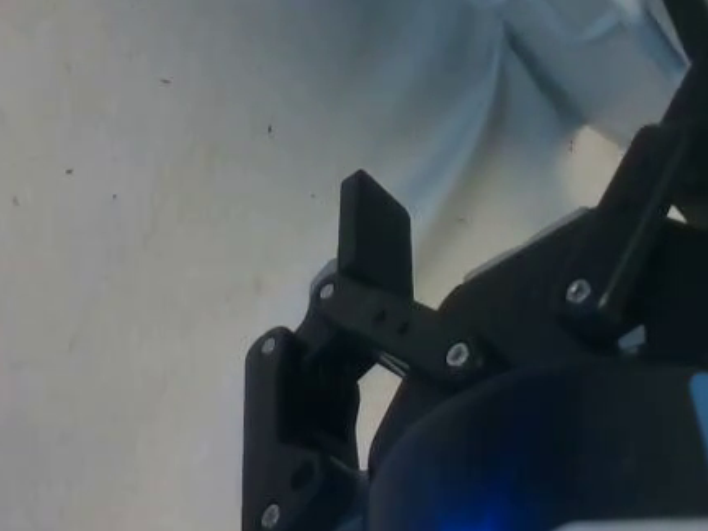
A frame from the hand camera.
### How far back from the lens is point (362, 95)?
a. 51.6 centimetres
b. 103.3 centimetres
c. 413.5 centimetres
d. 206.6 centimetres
a

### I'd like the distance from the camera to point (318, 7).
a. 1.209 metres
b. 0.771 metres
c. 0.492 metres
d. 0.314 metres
c

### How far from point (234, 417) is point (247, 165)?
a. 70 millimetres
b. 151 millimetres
b

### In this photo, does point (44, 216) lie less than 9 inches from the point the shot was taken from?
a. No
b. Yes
a

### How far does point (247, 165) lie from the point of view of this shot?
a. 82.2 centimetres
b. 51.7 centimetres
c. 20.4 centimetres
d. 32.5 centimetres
b

